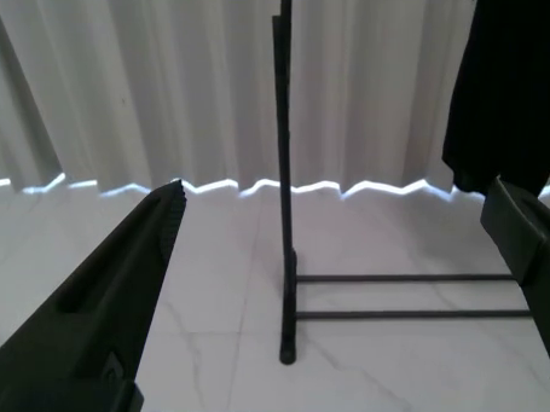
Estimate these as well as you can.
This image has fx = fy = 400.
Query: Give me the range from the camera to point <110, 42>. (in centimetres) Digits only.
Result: 126.8
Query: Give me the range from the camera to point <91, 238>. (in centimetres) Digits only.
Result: 136.3
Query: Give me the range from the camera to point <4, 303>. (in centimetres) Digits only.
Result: 115.2
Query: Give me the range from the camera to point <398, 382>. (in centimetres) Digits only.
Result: 90.3
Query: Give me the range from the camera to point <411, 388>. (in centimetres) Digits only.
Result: 89.0
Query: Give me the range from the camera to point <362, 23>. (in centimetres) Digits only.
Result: 122.4
